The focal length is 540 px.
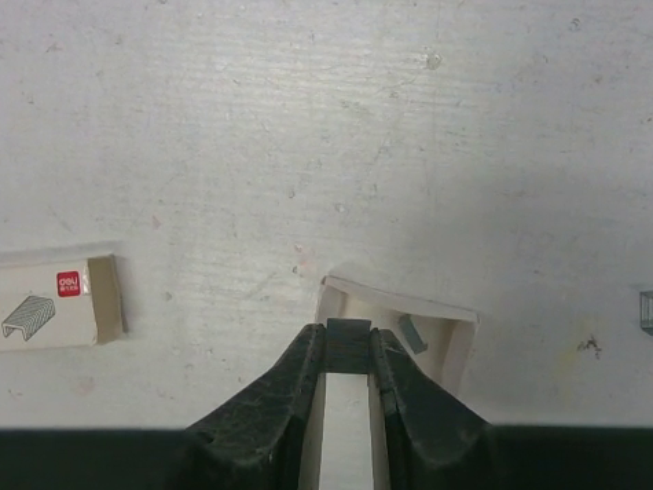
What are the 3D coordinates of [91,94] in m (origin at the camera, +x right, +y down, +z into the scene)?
(-0.081, -0.052, 0.193)

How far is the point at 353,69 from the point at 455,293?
0.263 feet

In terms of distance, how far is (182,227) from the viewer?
0.637 ft

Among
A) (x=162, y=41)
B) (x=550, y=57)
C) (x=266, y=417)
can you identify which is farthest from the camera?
(x=162, y=41)

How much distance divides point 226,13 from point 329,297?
9.9 centimetres

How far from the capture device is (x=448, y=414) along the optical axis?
8.3cm

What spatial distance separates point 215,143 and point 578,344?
0.139 metres

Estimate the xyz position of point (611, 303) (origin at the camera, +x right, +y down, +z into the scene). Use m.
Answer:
(0.093, 0.019, 0.170)

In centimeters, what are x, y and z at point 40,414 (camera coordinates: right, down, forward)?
(-11.4, 6.8, 21.9)

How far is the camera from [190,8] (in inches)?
7.16

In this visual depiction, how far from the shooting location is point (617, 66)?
16.0 centimetres

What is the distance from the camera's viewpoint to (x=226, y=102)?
0.184 metres

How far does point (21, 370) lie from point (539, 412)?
19.7 centimetres

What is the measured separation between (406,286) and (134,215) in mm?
100

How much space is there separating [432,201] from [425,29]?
2.09 inches

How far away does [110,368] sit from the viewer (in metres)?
0.209

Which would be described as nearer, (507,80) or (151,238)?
(507,80)

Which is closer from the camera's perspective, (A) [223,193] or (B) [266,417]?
(B) [266,417]

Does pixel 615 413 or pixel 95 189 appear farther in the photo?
pixel 95 189

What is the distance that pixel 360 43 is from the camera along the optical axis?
17.3 centimetres

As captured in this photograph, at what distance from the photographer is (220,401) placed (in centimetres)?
20.2

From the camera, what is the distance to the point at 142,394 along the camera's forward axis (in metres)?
0.208

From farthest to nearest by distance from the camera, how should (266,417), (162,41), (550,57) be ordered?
(162,41) > (550,57) > (266,417)
